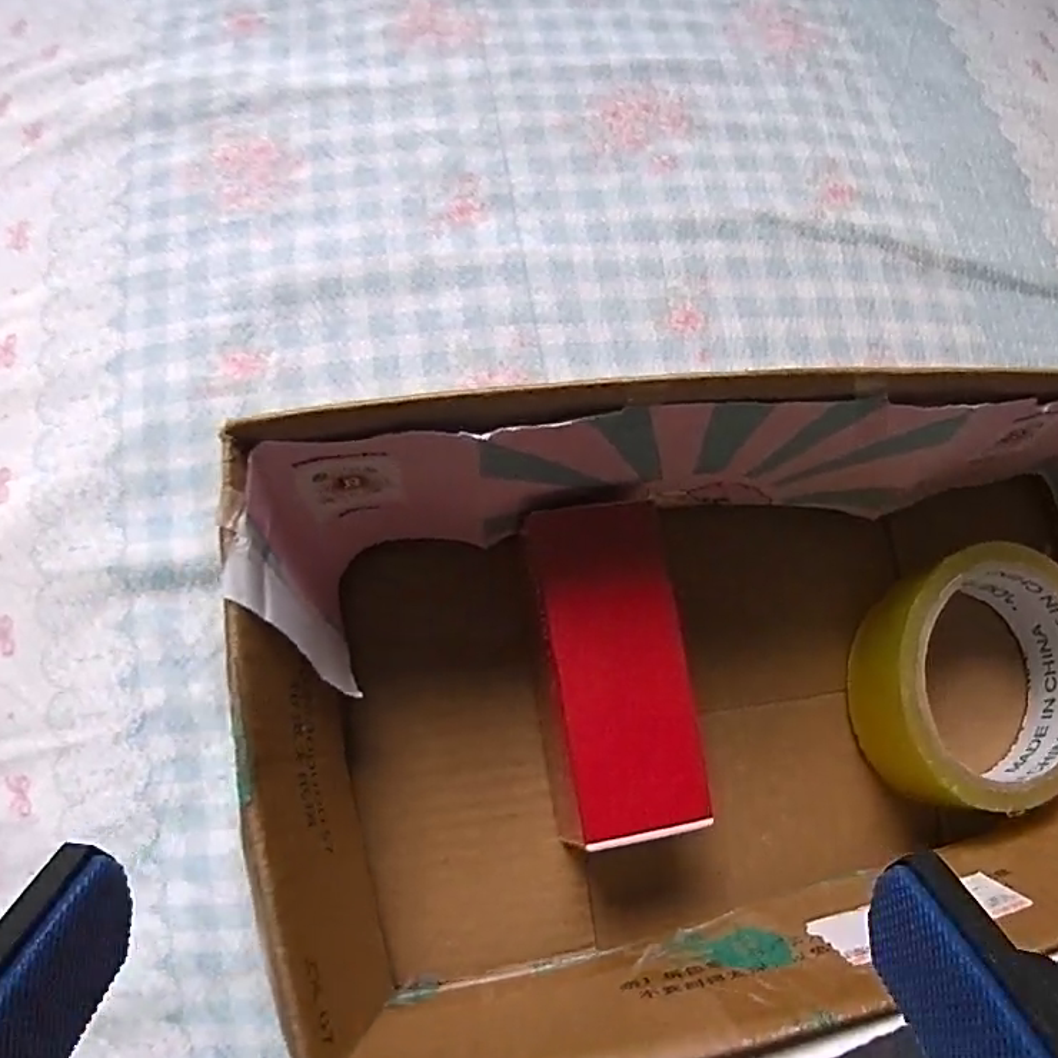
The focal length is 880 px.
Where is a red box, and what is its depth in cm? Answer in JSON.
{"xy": [626, 705], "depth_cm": 26.1}
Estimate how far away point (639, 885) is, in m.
0.291
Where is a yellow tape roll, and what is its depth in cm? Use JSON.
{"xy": [977, 669], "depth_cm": 30.9}
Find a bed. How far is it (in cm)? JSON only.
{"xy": [362, 162], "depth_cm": 33.2}
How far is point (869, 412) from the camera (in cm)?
23.6
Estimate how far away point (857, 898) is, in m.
0.256
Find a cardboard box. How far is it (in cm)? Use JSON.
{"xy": [333, 877], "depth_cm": 23.6}
